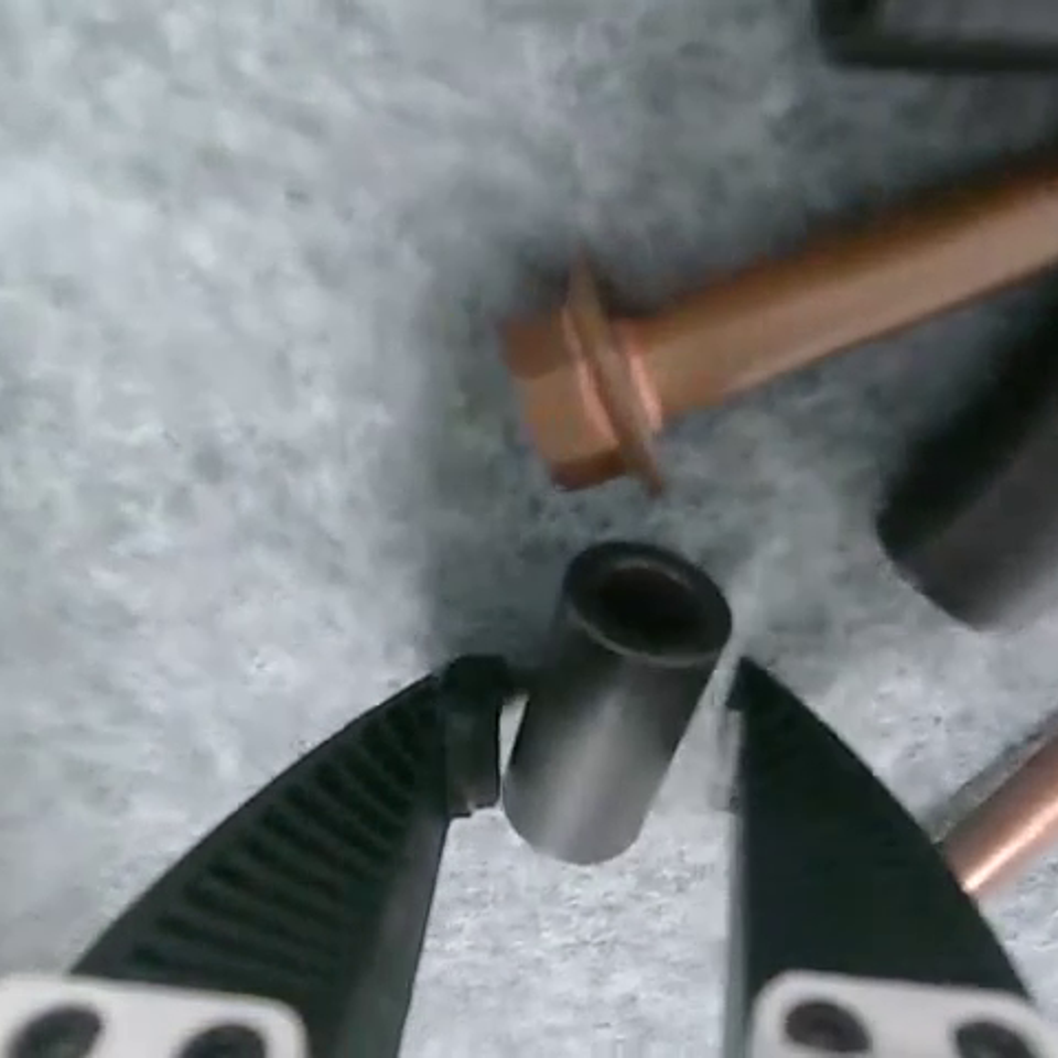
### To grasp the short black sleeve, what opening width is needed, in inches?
0.7 inches

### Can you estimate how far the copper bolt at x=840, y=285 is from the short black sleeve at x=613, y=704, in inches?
1.8 inches

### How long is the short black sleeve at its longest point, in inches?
1.5 inches

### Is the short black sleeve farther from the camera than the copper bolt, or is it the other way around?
the short black sleeve

